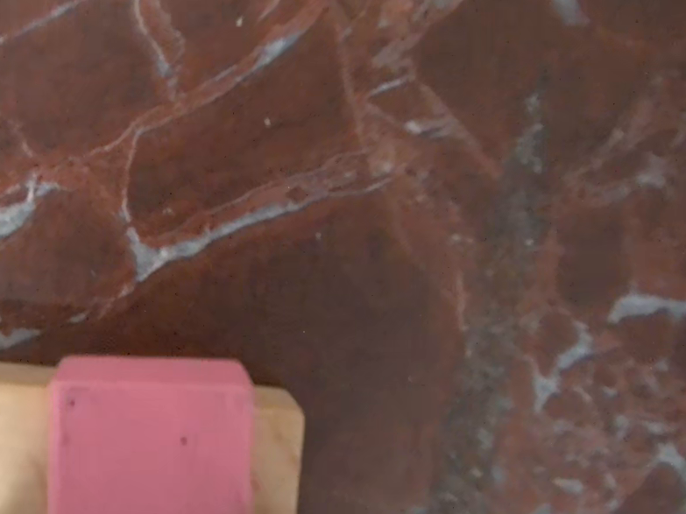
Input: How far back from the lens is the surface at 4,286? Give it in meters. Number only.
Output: 0.097
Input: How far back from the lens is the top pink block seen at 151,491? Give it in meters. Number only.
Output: 0.079
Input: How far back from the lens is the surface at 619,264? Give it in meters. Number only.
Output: 0.132
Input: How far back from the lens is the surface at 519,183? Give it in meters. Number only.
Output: 0.126
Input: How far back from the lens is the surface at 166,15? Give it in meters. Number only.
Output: 0.103
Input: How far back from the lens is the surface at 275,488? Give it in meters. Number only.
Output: 0.099
